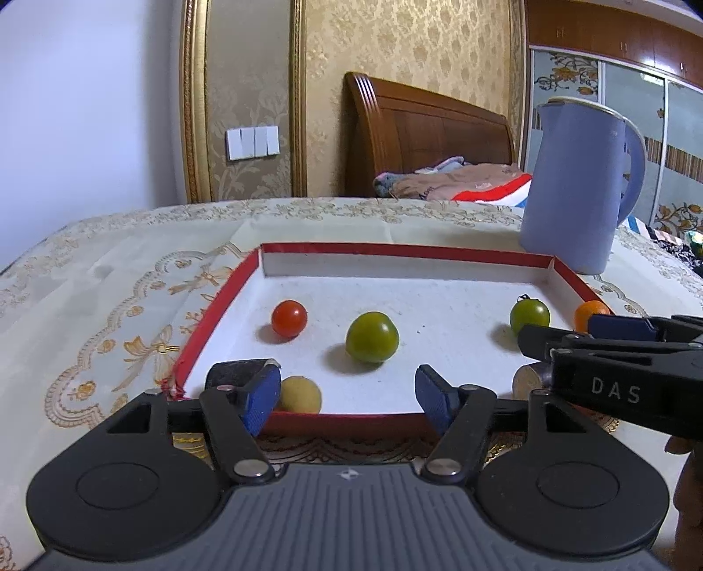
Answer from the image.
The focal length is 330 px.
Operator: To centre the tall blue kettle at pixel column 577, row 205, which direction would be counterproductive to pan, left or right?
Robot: left
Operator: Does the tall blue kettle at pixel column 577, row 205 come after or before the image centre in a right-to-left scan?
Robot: before
